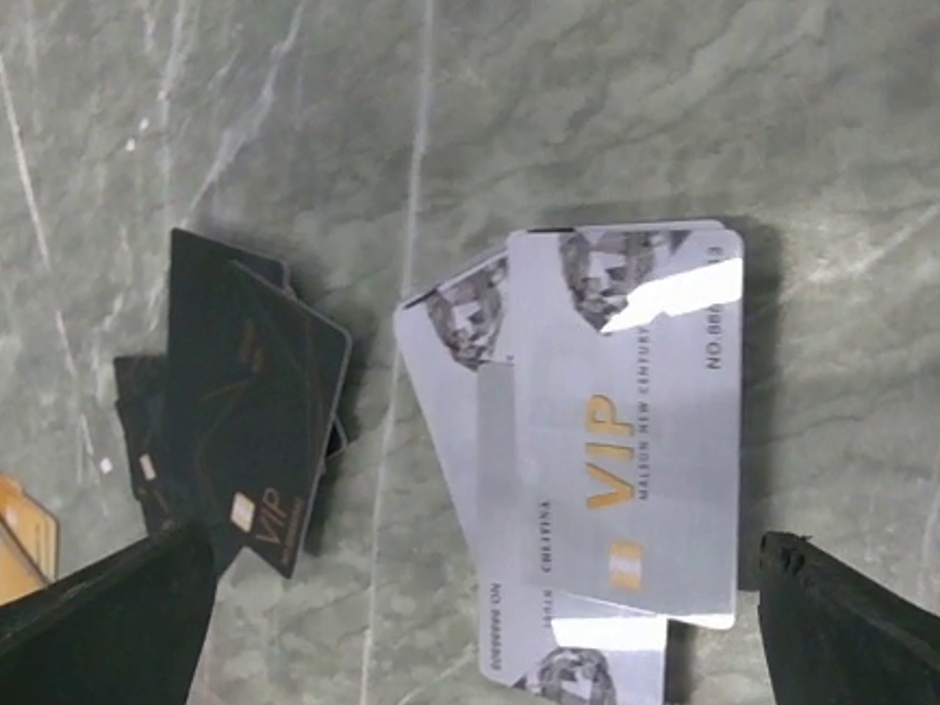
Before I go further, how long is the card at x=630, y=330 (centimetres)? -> 8.5 cm.
